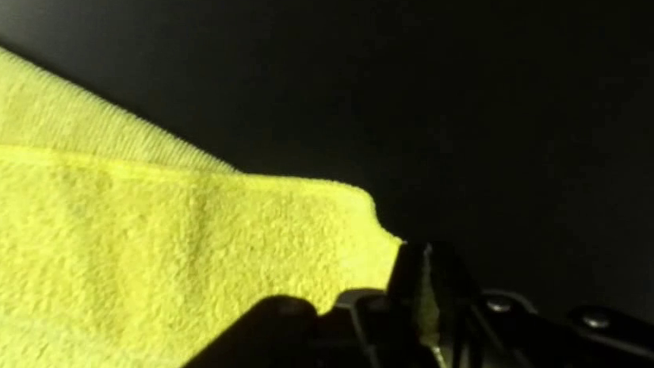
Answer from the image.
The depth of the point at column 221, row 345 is 11 cm.
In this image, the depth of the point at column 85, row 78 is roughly 22 cm.
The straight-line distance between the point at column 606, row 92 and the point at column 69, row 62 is 20 cm.
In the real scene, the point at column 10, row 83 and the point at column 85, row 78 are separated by 3 cm, point to point.
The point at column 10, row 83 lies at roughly 21 cm from the camera.
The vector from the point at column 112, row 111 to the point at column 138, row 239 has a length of 5 cm.
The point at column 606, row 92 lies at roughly 22 cm from the camera.
